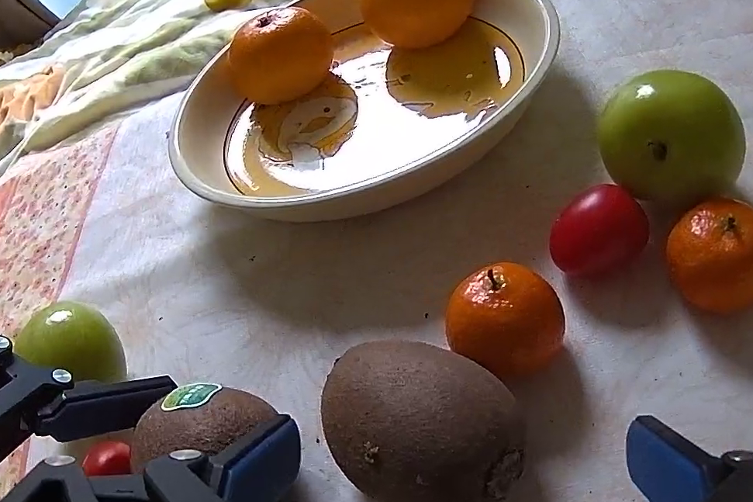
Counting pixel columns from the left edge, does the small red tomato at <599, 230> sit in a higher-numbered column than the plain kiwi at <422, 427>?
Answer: yes
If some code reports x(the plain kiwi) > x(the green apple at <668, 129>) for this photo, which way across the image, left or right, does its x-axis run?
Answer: left
